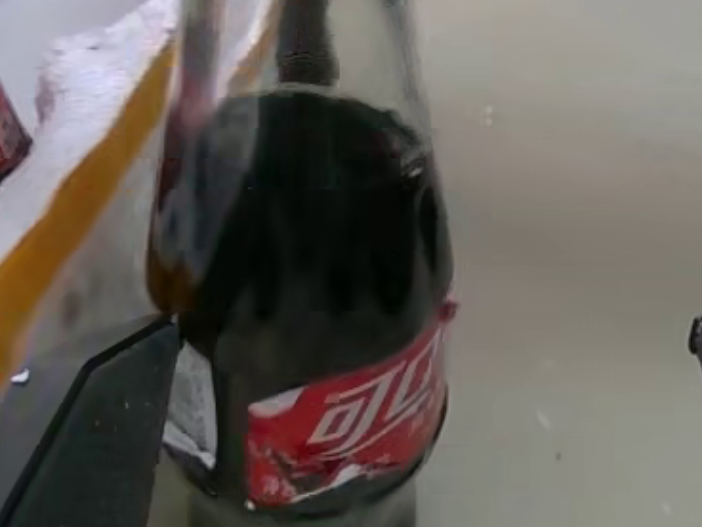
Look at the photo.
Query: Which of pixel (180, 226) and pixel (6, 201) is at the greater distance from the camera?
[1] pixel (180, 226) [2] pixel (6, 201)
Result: 2
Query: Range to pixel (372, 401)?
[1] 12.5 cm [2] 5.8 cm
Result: 1
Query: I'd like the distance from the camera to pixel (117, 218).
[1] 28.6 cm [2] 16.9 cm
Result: 2
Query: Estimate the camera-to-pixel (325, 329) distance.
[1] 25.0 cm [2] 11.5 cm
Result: 2
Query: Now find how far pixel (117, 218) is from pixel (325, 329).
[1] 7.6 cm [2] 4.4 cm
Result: 1
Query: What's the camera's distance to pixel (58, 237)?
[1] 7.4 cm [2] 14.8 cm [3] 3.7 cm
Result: 2
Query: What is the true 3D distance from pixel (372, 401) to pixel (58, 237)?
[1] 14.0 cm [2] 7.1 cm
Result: 2
